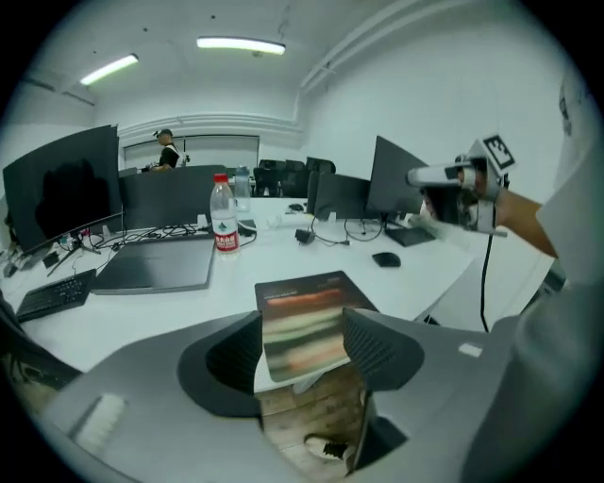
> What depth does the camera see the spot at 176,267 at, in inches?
11.2
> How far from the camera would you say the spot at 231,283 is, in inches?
11.6
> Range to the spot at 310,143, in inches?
107.8
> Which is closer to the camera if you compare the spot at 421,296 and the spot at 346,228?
spot at 421,296
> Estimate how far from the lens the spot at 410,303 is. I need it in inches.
11.0
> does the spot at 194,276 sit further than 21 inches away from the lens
No.
